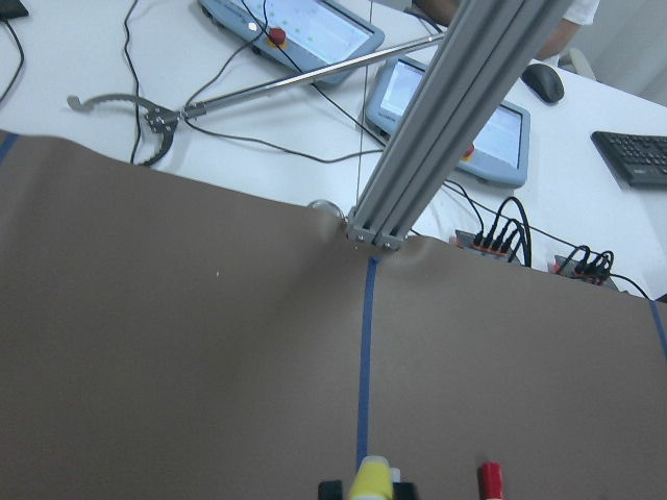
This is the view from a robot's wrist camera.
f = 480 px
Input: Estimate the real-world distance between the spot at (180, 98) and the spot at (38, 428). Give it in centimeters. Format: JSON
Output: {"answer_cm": 53.2}
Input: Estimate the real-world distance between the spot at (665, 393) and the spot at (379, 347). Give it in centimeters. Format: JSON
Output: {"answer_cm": 36.3}
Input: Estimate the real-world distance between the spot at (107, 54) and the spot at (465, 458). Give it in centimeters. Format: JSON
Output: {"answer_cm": 75.6}
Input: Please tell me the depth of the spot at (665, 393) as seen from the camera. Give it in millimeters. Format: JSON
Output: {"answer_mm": 574}
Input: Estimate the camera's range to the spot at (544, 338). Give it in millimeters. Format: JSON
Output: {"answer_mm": 566}
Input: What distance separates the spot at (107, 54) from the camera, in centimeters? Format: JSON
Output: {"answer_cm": 75.5}
